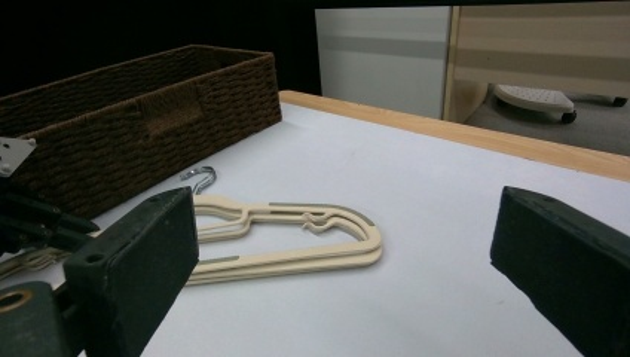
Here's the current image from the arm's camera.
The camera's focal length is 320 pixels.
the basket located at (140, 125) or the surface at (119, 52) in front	The basket located at (140, 125).
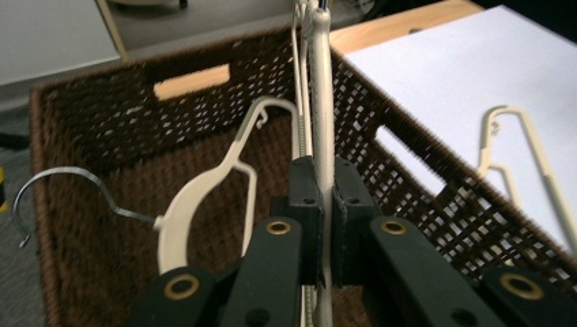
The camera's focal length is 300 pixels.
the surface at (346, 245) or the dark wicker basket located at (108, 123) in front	The surface at (346, 245).
